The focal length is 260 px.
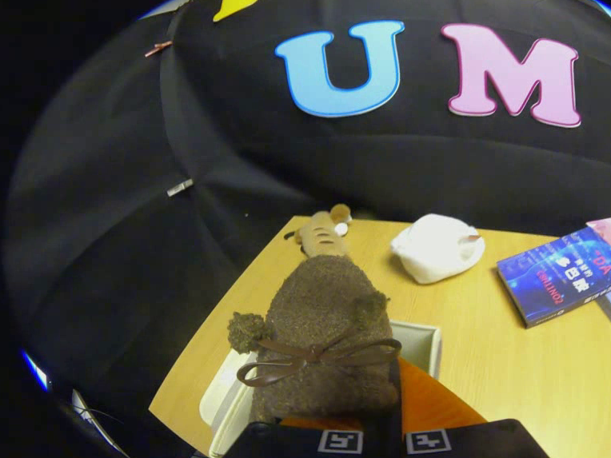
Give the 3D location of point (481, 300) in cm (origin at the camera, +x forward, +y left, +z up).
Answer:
(38.4, -31.6, -14.9)

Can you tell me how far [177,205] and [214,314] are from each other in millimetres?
520

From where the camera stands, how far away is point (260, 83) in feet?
2.160

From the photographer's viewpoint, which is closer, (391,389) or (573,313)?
(391,389)

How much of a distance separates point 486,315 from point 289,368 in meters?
0.413

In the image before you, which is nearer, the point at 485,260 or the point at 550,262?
the point at 550,262

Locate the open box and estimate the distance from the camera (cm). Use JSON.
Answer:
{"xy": [428, 341], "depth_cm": 21.7}

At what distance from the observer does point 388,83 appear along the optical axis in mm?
515

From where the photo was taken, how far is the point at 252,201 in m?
0.925

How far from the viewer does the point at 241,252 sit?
1.033 m

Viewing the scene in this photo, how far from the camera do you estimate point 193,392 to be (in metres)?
0.385

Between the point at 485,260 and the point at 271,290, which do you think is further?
the point at 271,290

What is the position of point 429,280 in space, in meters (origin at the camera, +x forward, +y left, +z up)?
(0.447, -0.231, -0.112)

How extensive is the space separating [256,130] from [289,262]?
471mm

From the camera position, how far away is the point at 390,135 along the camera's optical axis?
597 millimetres

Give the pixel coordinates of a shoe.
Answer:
(325, 333)

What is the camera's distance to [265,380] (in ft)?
0.357

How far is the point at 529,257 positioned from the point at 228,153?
933 millimetres

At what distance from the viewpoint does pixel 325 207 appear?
839 millimetres
